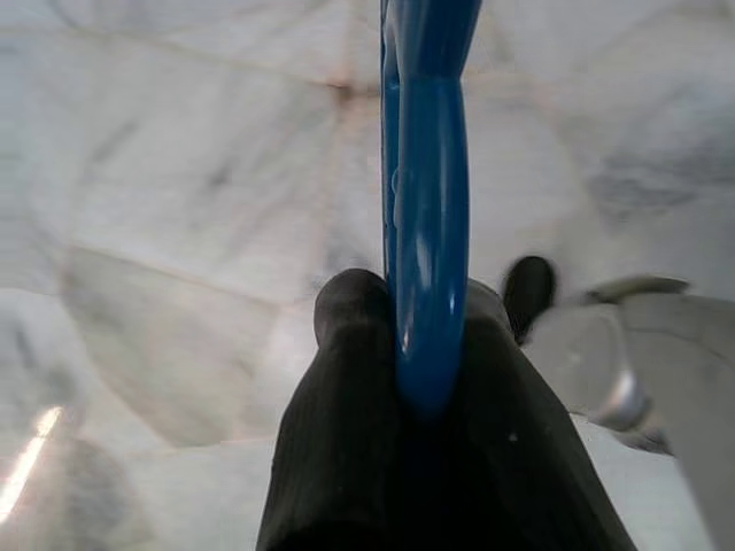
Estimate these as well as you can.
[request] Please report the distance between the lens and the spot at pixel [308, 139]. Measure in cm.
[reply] 64.9
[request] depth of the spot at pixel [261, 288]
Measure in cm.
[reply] 68.1
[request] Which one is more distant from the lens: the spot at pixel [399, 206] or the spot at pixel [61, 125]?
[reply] spot at pixel [61, 125]
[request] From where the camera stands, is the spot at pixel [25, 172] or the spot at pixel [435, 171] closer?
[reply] spot at pixel [435, 171]
